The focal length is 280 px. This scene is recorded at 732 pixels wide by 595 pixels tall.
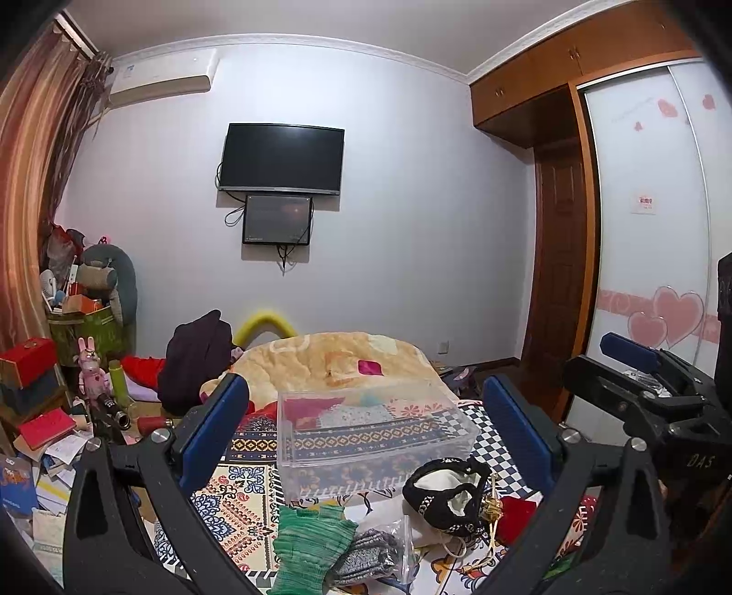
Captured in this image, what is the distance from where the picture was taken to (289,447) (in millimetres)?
354

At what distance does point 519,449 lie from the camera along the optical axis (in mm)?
77

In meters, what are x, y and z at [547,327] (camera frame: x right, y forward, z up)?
(1.508, 1.988, -0.265)

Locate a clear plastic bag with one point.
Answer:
(378,554)

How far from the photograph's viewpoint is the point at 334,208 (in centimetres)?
168.0

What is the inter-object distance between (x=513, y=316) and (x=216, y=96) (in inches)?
115.47

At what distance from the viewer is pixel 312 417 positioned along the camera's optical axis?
1.372 feet

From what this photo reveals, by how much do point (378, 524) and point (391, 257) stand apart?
1.71m

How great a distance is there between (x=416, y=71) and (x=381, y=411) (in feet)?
7.70

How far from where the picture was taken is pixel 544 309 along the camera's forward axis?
2038 mm

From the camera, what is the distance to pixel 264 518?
0.23m

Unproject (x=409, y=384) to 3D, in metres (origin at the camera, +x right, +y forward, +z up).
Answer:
(0.072, 0.457, -0.149)

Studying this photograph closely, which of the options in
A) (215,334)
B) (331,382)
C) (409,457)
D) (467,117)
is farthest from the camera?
(467,117)

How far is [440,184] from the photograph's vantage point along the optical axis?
1872mm

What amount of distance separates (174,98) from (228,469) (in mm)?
2127

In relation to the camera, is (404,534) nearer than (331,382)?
Yes

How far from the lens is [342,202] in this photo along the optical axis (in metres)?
1.69

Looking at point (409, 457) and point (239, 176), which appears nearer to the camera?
point (409, 457)
